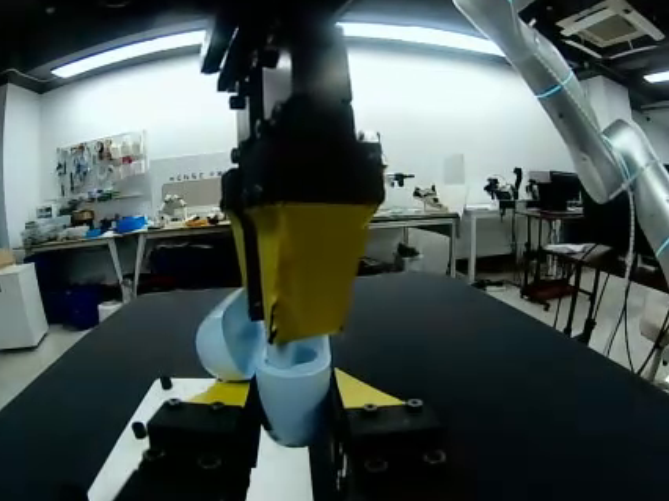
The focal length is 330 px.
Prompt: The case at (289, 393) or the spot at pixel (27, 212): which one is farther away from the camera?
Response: the spot at pixel (27, 212)

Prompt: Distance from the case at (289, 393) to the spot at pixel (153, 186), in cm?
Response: 328 cm

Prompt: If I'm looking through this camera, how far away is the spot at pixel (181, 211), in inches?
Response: 111 in

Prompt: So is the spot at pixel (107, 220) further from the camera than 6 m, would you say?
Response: no

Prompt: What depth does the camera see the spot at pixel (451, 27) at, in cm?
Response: 256 cm

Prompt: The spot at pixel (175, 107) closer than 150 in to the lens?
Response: yes

